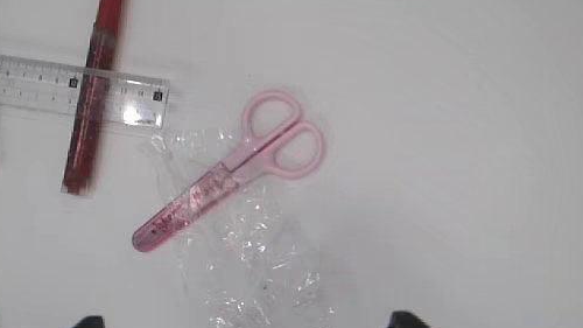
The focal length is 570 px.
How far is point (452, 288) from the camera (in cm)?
30.7
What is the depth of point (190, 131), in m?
0.331
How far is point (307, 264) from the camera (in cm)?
31.6
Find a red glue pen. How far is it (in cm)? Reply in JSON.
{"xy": [88, 121], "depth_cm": 32.6}
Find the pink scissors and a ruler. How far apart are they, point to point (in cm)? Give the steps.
Pink scissors: at (253, 159), depth ≈ 32.3 cm
Ruler: at (36, 85), depth ≈ 32.9 cm
Offset across the image ≈ 13.1 cm
Depth offset = 32.9 − 32.3 = 0.6 cm
Total distance = √(offset across the image² + depth offset²) = √(13.1² + 0.6²) = 13.1 cm
